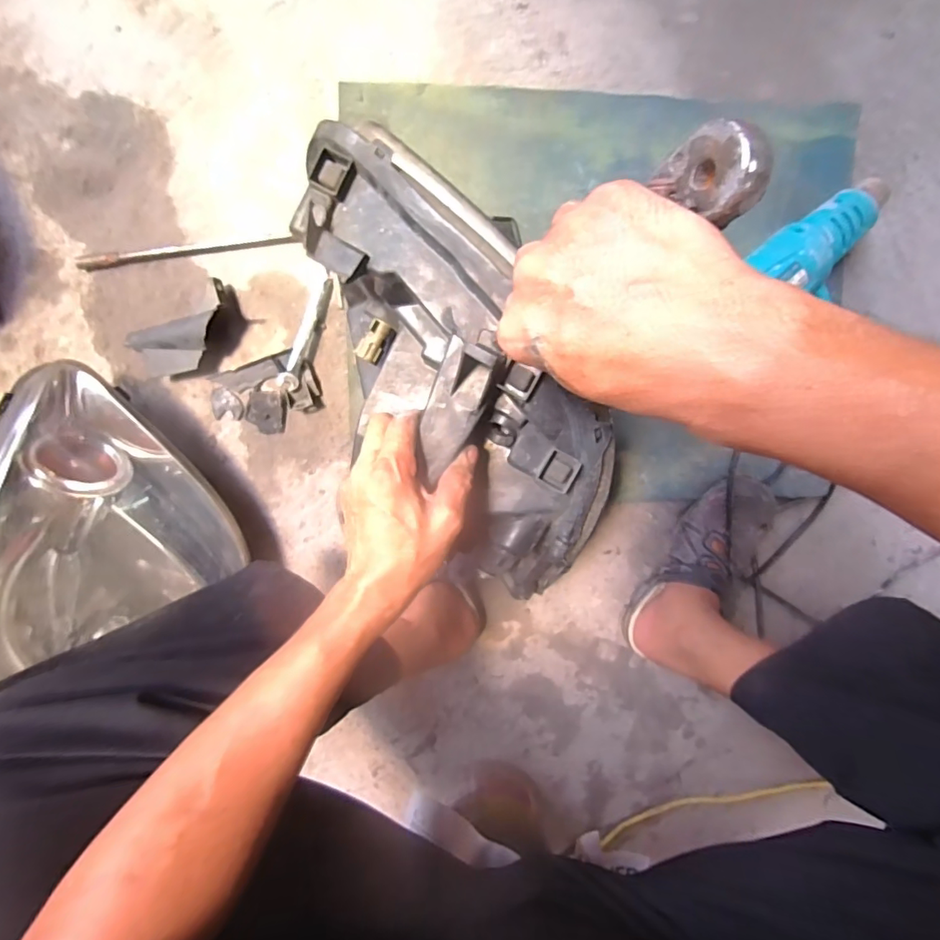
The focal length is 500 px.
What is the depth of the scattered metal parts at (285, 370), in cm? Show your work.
Endpoints: (211, 408), (333, 287)
Real span ≈ 20.5 cm
Span in pixels = sqrt((333 - 211)^2 + (408 - 287)^2) = 172 px
Depth = focal length * real span / span in pixels = 500 * 20.5 / 172 = 59.6 cm
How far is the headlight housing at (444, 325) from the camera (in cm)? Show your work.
Endpoints: (321, 123), (567, 569)
Real span ≈ 39.6 cm
Span in pixels = sqrt((567 - 321)^2 + (569 - 123)^2) = 509 px
Depth = focal length * real span / span in pixels = 500 * 39.6 / 509 = 38.9 cm
